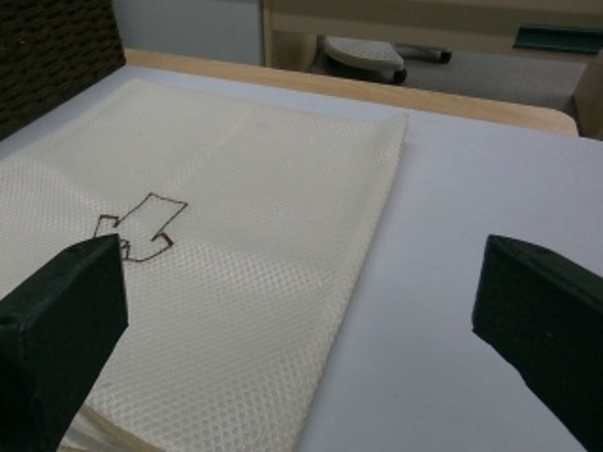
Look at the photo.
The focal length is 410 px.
**Does the point at (496, 193) lie beyond 500 mm of the camera? Yes or no?**
no

**Camera-to-point at (170, 164) range, in millimeters?**
314 mm

**How far off is the point at (432, 422) from whoever took this picture, in millimeters?**
179 mm

